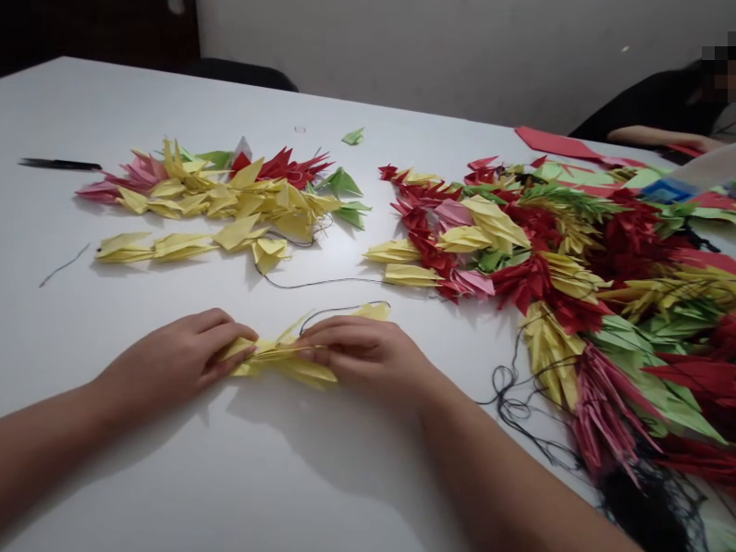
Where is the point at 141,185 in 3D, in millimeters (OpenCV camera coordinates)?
(-301, -162, 331)

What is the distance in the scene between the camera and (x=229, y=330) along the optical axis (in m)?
0.211

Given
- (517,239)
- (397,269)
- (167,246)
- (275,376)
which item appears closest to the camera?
(275,376)

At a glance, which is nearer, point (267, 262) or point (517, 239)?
point (267, 262)

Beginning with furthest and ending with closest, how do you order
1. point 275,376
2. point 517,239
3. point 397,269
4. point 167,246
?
point 517,239 → point 397,269 → point 167,246 → point 275,376

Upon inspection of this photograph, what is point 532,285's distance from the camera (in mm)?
391

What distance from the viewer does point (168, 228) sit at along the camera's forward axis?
0.319 meters

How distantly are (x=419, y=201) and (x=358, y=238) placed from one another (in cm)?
13.4

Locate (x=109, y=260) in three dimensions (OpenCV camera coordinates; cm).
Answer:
(-26.8, -2.1, 25.3)

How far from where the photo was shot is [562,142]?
112.7 centimetres

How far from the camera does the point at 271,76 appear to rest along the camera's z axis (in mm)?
904

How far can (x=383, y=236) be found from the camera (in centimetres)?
43.4

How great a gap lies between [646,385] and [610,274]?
227mm

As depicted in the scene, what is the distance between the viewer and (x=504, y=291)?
402 millimetres

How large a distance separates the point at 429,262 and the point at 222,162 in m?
0.370

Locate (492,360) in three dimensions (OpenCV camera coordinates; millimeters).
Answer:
(123, 116, 342)

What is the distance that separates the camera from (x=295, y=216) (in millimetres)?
399

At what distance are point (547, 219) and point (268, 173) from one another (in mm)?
422

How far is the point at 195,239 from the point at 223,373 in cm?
19.9

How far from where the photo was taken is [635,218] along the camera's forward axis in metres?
0.489

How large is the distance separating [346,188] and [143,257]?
329 millimetres

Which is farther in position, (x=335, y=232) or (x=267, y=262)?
(x=335, y=232)
